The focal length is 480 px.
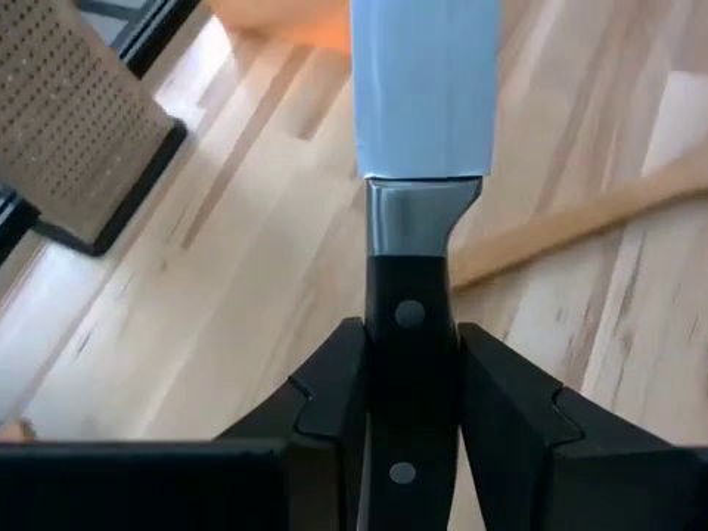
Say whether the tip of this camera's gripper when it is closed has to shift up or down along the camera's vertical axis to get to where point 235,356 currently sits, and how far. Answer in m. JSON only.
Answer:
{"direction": "down", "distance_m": 0.037}

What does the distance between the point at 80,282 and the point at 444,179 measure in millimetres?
337

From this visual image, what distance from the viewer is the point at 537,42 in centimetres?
36.3

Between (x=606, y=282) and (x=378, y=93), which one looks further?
(x=606, y=282)

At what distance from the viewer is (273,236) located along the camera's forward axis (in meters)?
0.333

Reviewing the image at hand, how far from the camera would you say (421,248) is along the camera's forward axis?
0.090 metres

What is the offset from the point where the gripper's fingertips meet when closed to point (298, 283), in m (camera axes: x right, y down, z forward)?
(-0.049, -0.008, 0.204)

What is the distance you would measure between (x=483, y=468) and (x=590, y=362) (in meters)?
0.204

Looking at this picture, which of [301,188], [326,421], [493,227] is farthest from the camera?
[301,188]

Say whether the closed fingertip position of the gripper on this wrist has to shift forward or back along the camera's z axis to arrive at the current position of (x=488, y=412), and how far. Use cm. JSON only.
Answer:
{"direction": "back", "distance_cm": 3.0}

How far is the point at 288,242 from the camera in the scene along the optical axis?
32.8 centimetres

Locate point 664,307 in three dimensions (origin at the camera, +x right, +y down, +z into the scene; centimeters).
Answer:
(17.4, 2.4, 26.1)

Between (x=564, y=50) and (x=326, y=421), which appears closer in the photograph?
(x=326, y=421)

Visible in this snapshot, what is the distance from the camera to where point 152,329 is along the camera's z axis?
31.9 centimetres

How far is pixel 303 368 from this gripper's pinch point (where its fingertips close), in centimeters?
3.6

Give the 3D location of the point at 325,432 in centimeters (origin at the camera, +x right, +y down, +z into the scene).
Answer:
(-0.4, 2.1, 6.1)

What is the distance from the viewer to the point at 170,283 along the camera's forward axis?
1.089 feet

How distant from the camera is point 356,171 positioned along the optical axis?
0.343 meters

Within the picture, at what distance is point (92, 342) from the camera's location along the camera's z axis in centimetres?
32.3

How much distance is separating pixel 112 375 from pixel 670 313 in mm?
338

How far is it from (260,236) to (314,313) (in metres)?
0.073

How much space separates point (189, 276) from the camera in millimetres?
331

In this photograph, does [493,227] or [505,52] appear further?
[505,52]

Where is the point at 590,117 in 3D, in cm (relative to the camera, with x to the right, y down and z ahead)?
(16.4, -10.3, 32.5)

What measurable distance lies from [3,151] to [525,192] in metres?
0.316

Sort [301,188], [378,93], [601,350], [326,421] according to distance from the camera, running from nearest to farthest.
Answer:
[326,421] < [378,93] < [601,350] < [301,188]

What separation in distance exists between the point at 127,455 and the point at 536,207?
304 millimetres
